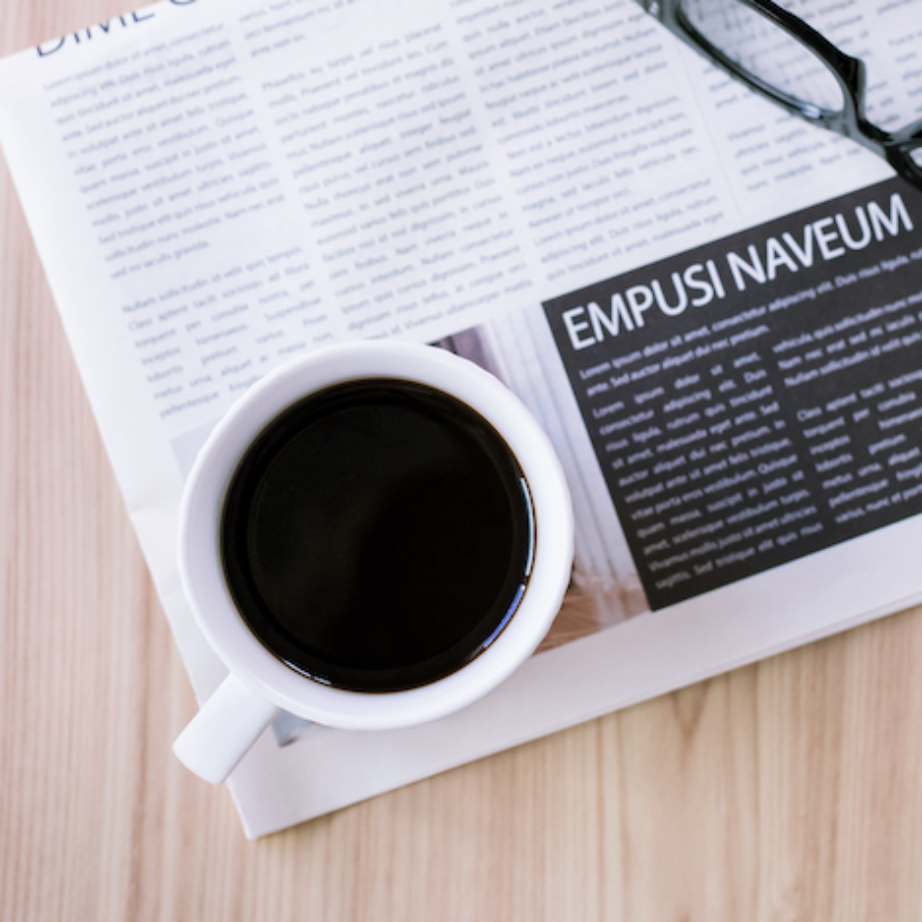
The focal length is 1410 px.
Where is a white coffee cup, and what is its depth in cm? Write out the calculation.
Location: (266, 667)
Opposite edges: (187, 765), (502, 384)
Size in the image = √((502 − 187)² + (765 − 384)²) = 494 px
True size ≈ 11.7 cm
Distance = focal length × true size ÷ size in the image = 1410 × 11.7 ÷ 494 = 33.4 cm
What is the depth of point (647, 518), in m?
0.39
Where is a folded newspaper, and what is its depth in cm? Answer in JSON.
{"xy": [667, 244], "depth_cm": 38.8}
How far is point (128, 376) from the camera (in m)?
0.38
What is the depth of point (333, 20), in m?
0.39
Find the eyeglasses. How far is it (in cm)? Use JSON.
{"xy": [838, 77], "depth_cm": 37.3}
